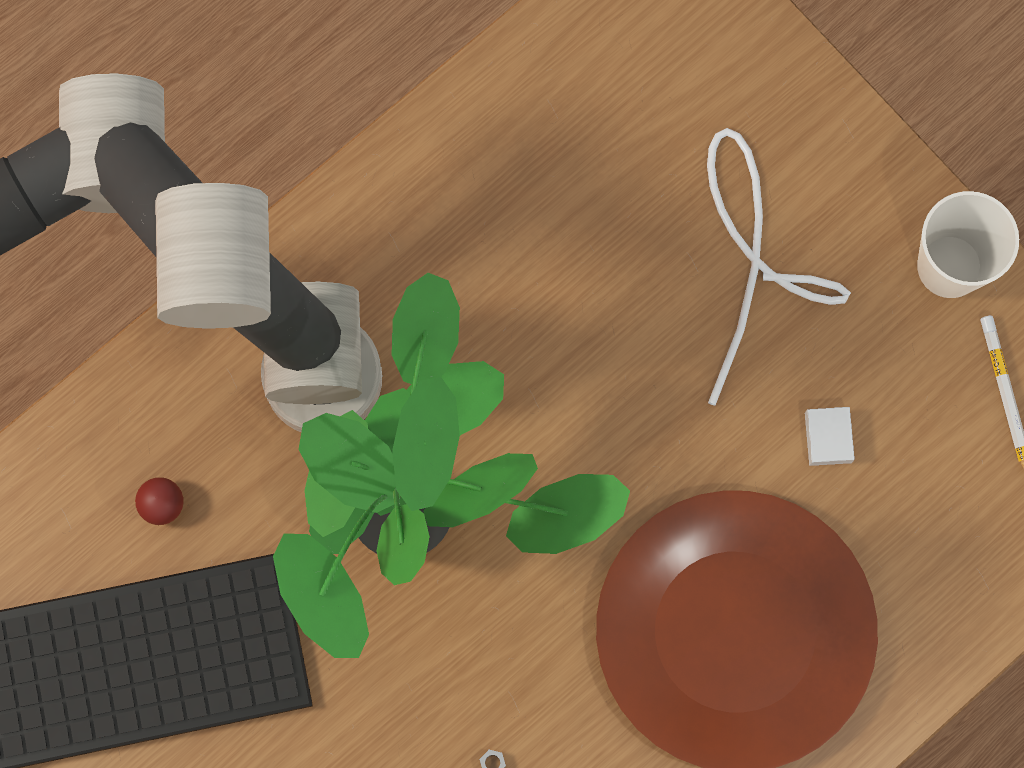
The Euclidean distance from the plate near (736,630) to point (379,120) measures 1.8 feet.
Along the camera's viewing axis, the block near (829,436) is 6.9 feet out.
The real-world distance between the cup near (966,244) and the block near (829,436) is approximately 0.7 feet.
Point (599,306) and point (375,534) sit about 0.9 feet from each other.
